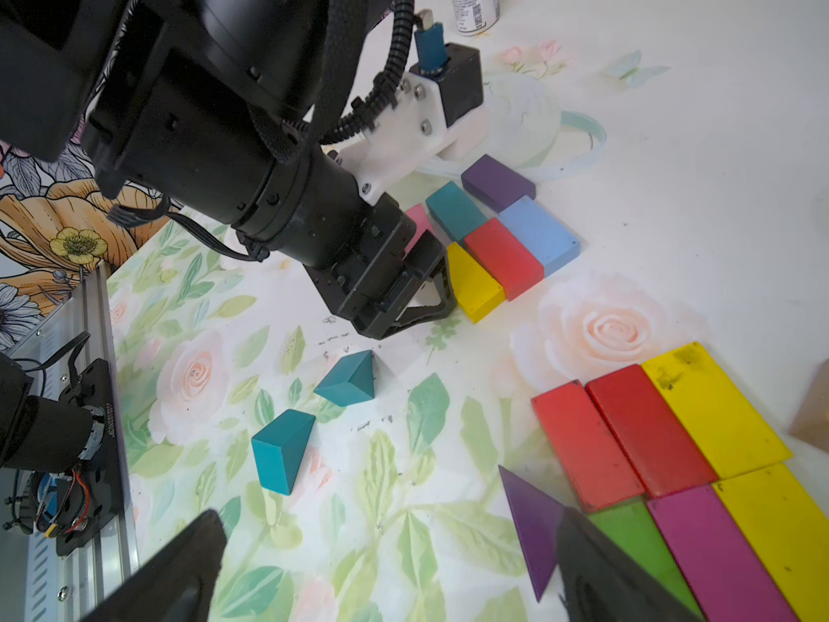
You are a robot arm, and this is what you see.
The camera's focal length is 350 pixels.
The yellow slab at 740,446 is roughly 31 millimetres across.
